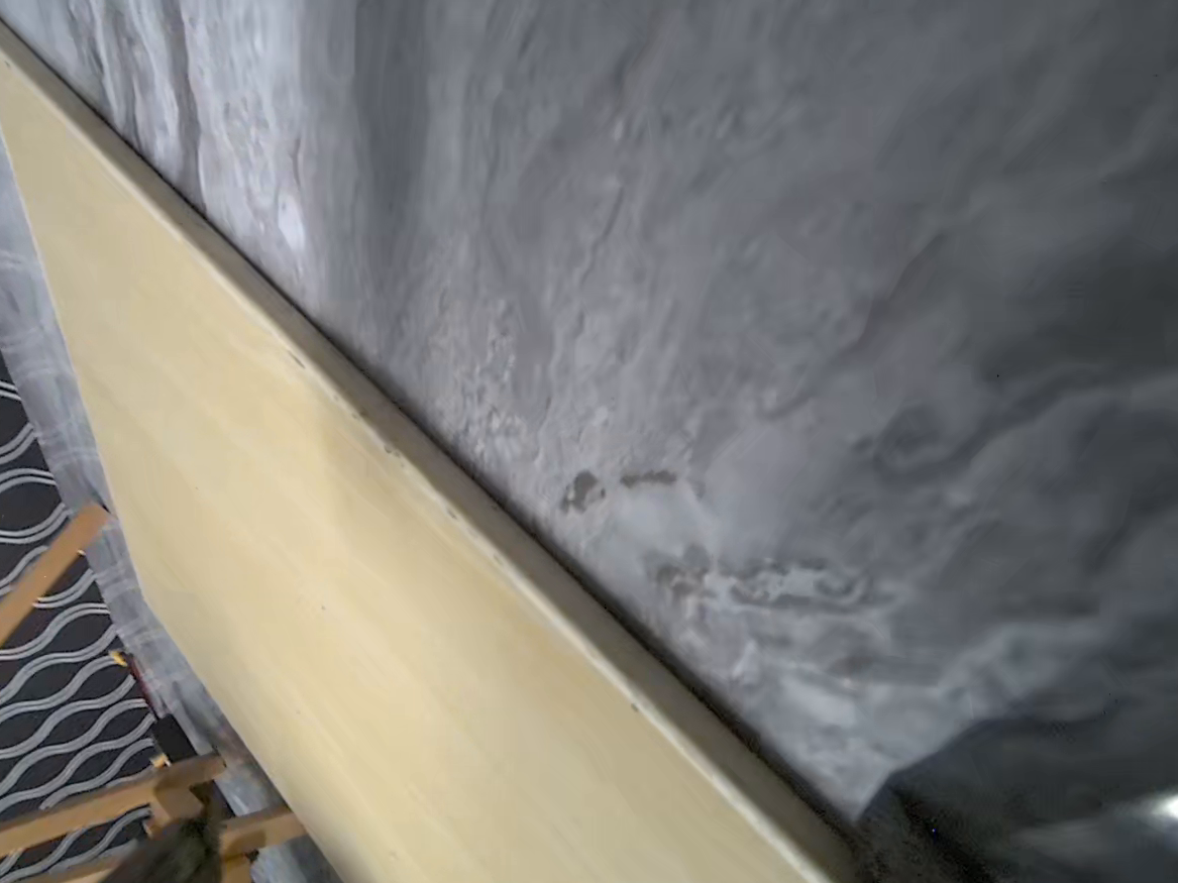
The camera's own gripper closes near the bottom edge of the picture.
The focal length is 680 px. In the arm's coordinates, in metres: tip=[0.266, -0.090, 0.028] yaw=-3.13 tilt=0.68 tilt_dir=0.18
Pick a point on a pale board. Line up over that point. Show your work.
Pale board: pixel (599, 882)
Where the gripper would land: (646, 742)
Error right in the picture ≈ -0.008 m
Error up in the picture ≈ -0.052 m
Picture right, in the arm's axes = (cos(yaw), sin(yaw)) = (cos(-3.13), sin(-3.13)) = (-1.000, -0.012)
Picture up, in the arm's axes = (-sin(yaw), cos(yaw)) = (0.012, -1.000)
Move = error right × picture right + error up × picture up = -0.008 × (-1.000, -0.012) + (-0.052) × (0.012, -1.000) = (0.007, 0.052) m
New position = tip + move = (0.266, -0.090) + (0.007, 0.052) = (0.273, -0.038) m
Length of the move = √(0.007² + 0.052²) = 0.052 m
Lined up to begin with (within 0.02 m)? 0.052 ≥ 0.02, so no
